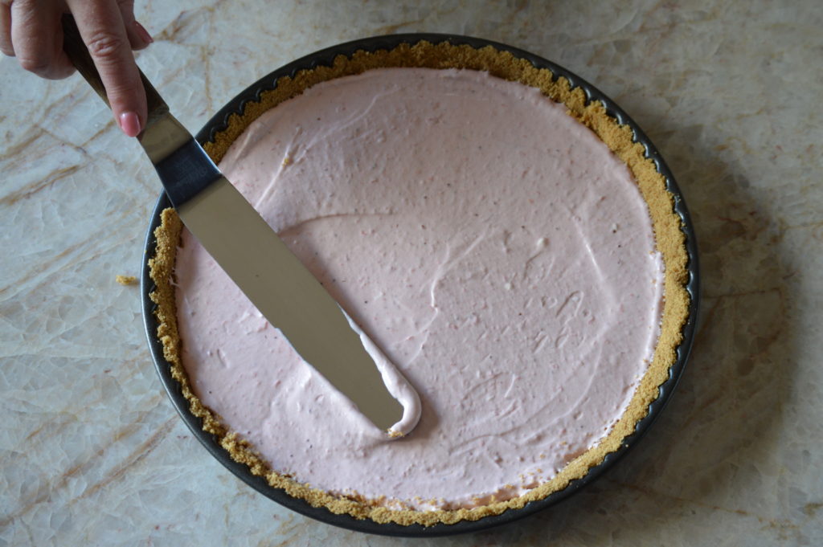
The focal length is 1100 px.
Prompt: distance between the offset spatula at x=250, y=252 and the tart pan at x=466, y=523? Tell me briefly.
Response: Straight line: 16.7 cm.

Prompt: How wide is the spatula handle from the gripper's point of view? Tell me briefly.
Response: About 2.3 cm.

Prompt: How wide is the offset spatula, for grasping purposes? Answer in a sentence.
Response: I'd put it at 3.0 cm.

